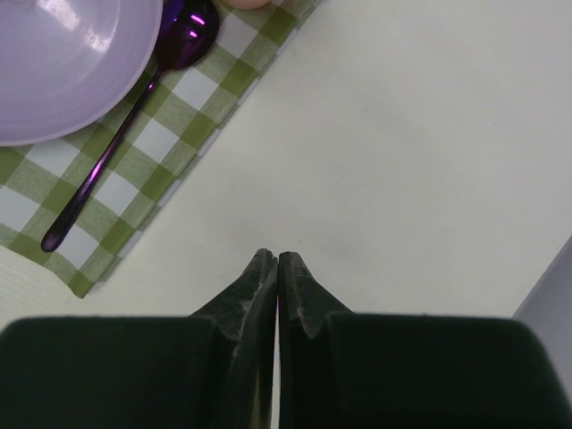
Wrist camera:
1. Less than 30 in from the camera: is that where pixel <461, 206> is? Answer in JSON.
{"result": true}
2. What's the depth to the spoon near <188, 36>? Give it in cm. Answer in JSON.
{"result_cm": 23.7}
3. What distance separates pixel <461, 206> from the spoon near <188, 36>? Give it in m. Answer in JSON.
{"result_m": 0.282}
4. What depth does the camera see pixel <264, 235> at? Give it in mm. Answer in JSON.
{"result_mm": 294}
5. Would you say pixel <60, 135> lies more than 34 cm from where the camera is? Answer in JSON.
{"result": false}
